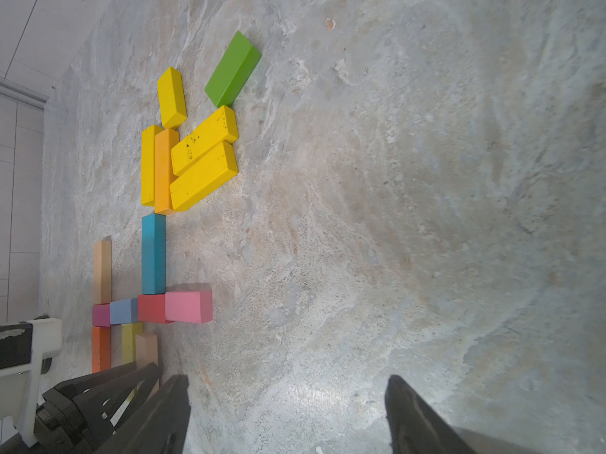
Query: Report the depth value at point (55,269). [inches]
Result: 19.6in
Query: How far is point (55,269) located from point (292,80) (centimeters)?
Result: 61.9cm
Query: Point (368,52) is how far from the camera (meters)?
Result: 0.192m
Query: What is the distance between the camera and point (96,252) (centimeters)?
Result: 36.9cm
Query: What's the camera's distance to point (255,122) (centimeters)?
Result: 24.3cm
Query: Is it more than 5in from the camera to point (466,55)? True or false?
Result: true
